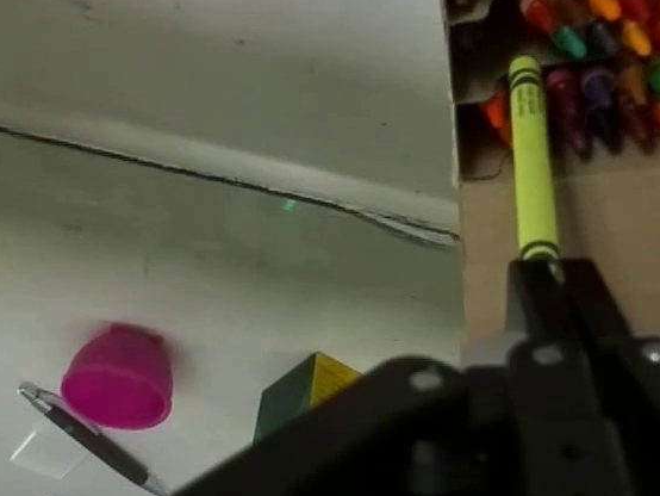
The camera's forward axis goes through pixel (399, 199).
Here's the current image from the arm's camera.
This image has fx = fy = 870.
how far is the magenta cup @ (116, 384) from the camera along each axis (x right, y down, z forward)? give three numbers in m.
[-0.149, 0.097, 0.461]
